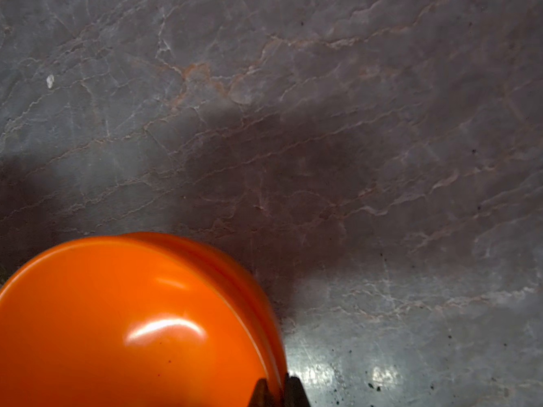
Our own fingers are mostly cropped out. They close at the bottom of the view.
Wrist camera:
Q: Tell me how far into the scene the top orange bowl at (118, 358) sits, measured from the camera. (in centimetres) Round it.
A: ~12 cm
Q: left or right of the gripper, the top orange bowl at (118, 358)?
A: Left
